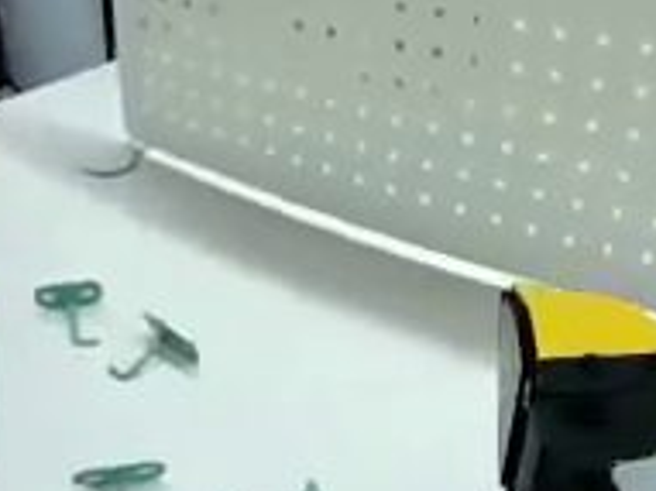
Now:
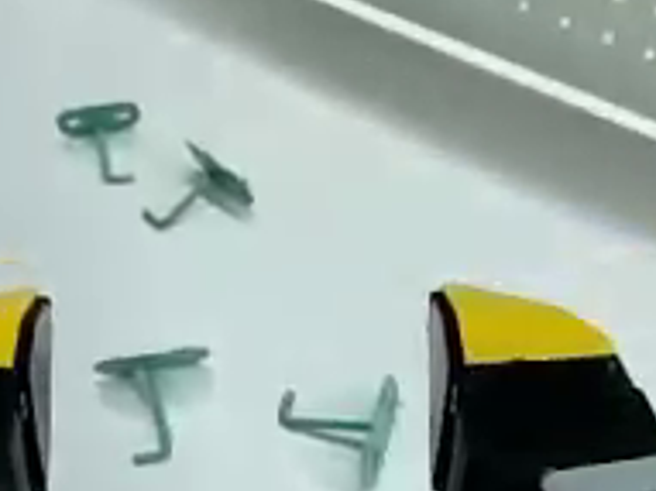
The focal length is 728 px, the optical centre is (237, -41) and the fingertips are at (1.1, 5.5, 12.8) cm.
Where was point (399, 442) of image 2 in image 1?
out of view
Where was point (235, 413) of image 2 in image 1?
out of view
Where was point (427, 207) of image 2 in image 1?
[355, 364]
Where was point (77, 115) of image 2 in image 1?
[49, 290]
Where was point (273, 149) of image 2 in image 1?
[219, 321]
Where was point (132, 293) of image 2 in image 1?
[100, 425]
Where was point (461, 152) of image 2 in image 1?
[387, 323]
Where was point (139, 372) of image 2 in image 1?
[108, 484]
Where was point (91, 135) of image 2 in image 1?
[62, 307]
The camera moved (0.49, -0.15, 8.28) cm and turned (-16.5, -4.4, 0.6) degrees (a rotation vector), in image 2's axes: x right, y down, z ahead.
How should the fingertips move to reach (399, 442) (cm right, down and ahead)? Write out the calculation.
In image 1: out of view, so can't triangulate
Depth by eye ≈ 21.4 cm
Right of the camera ≈ 5.8 cm
Down from the camera ≈ 17.3 cm
Offset = (right, down, depth) - fingertips = (5.8, 17.3, 21.4) - (1.1, 5.5, 12.8) = (4.7, 11.8, 8.6) cm
Would the fingertips close on that exact spot? no
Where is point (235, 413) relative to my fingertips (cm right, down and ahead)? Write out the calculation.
In image 1: out of view, so can't triangulate
Depth by eye ≈ 23.1 cm
Right of the camera ≈ -0.1 cm
Down from the camera ≈ 16.8 cm
Offset = (right, down, depth) - fingertips = (-0.1, 16.8, 23.1) - (1.1, 5.5, 12.8) = (-1.2, 11.3, 10.3) cm
Would the fingertips close on that exact spot? no
